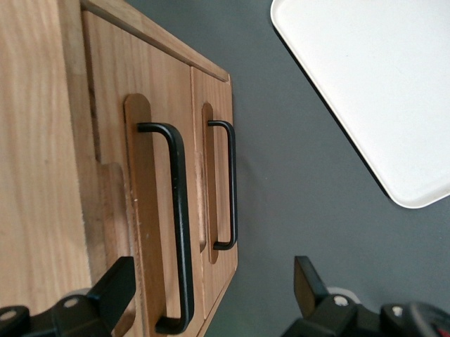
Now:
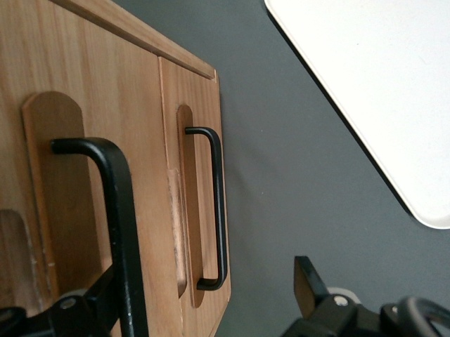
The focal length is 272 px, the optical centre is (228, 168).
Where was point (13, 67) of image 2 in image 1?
[120, 79]
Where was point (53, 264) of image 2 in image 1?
[136, 200]
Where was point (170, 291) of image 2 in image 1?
[195, 245]
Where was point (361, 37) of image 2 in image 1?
[350, 50]
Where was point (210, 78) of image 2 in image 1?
[225, 81]
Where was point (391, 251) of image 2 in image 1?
[373, 228]
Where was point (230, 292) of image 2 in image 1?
[237, 262]
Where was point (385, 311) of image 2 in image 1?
on the gripper
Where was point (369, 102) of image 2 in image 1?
[356, 104]
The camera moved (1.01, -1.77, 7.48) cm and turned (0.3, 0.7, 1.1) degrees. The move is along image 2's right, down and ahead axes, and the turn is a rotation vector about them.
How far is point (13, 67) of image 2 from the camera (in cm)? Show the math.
In image 1: (120, 79)
Lens distortion: small
Corrected for the turn = (120, 79) rotated by (-0.3, -0.7, -1.1) degrees = (115, 82)
Shift in x = 115 − 13 = 102 px
Pixels from centre = 115 − 228 = -113 px
Depth = (focal length × move right − pixels from centre × move ahead) ÷ shift = (272 × 1.01 − (-113) × 7.48) ÷ 102 = (274.72 − (-845.24)) ÷ 102 = 1119.96 ÷ 102 = 11.0 cm
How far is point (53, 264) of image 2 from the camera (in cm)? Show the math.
In image 1: (136, 200)
Lens distortion: small
Corrected for the turn = (136, 200) rotated by (-0.3, -0.7, -1.1) degrees = (133, 203)
Shift in x = 133 − 53 = 80 px
Pixels from centre = 133 − 228 = -95 px
Depth = (focal length × move right − pixels from centre × move ahead) ÷ shift = (272 × 1.01 − (-95) × 7.48) ÷ 80 = (274.72 − (-710.6)) ÷ 80 = 985.32 ÷ 80 = 12.3 cm
